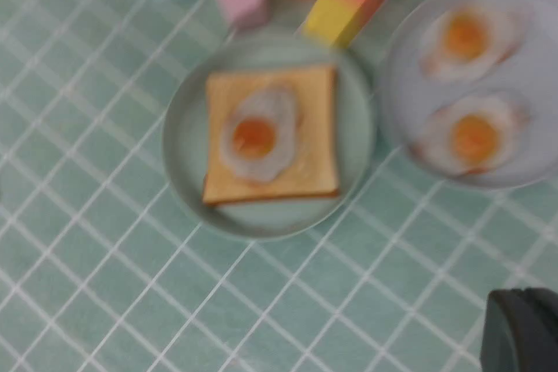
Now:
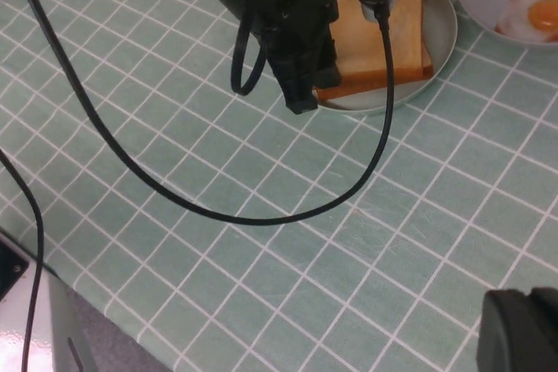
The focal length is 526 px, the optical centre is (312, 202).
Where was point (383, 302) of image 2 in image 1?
out of view
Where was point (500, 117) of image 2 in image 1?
[401, 262]
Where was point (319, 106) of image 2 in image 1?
[205, 215]
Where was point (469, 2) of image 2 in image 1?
[385, 107]
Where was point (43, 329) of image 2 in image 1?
out of view
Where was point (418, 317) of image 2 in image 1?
out of view
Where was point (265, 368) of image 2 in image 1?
out of view
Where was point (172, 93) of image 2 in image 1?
[29, 166]
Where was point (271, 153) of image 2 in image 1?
[145, 269]
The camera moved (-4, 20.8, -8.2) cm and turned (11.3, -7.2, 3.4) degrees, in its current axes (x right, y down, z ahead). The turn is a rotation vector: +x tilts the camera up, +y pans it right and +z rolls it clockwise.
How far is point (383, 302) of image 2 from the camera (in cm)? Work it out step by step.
Same point in image 1: out of view, so can't triangulate
Depth by eye ≈ 44.8 cm
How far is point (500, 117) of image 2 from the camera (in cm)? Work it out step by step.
Same point in image 1: (401, 262)
Lens distortion: small
With the camera's turn undone = (401, 262) rotated by (-11.3, 7.2, -3.4) degrees = (483, 367)
Parallax in y = 367 - 117 = 250 px
Pixels from centre = 367 - 202 = 165 px
Depth = (focal length · move down - pixels from centre · move ahead) / parallax = (526 · 20.8 - 165 · (-8.2)) / 250 = (10940.8 - (-1353)) / 250 = 12293.8 / 250 = 49.2 cm
